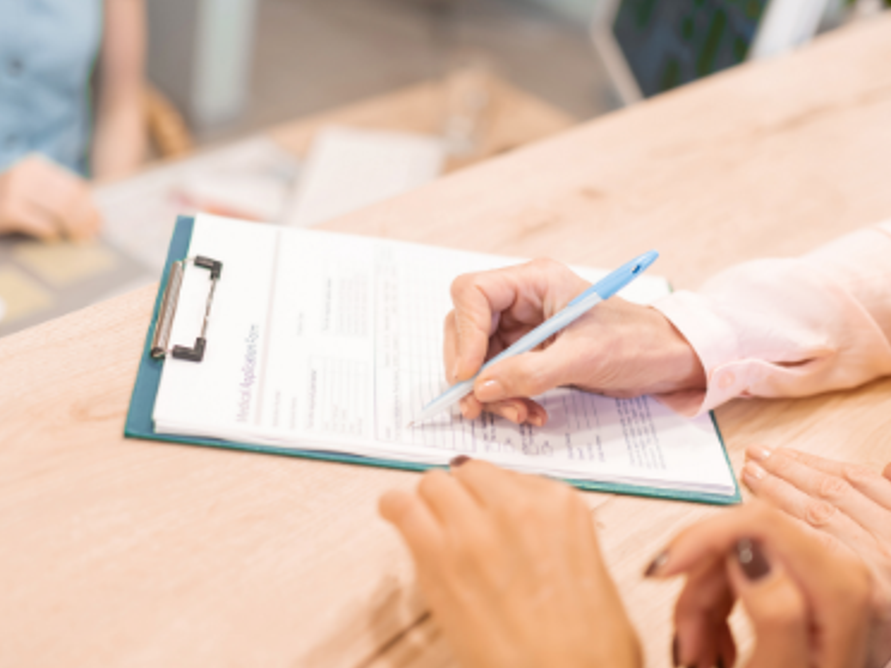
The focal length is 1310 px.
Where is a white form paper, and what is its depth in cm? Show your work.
Pixel: (384, 365)
Opposite edges: (178, 307), (729, 465)
Size in the image = sqrt((729 - 178)**2 + (465 - 307)**2) = 573 px
True size ~ 26.7 cm
Distance from the camera = focal length * true size / size in the image = 1310 * 26.7 / 573 = 61.0 cm
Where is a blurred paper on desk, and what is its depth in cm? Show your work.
Pixel: (197, 192)
Opposite edges: (104, 226), (298, 164)
Size in the image = sqrt((298 - 104)**2 + (226 - 164)**2) = 204 px
True size ~ 16.7 cm
Distance from the camera = focal length * true size / size in the image = 1310 * 16.7 / 204 = 107.2 cm
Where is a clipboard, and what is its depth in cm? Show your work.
Pixel: (156, 372)
Opposite edges: (147, 348), (736, 501)
Size in the image = sqrt((736 - 147)**2 + (501 - 348)**2) = 609 px
True size ~ 26.6 cm
Distance from the camera = focal length * true size / size in the image = 1310 * 26.6 / 609 = 57.2 cm
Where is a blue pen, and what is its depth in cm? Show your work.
Pixel: (544, 331)
Opposite edges: (410, 424), (657, 252)
Size in the image = sqrt((657 - 410)**2 + (424 - 252)**2) = 301 px
True size ~ 13.6 cm
Distance from the camera = focal length * true size / size in the image = 1310 * 13.6 / 301 = 59.2 cm
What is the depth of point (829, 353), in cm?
66.9
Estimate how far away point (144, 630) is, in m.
0.497
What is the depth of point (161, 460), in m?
0.554
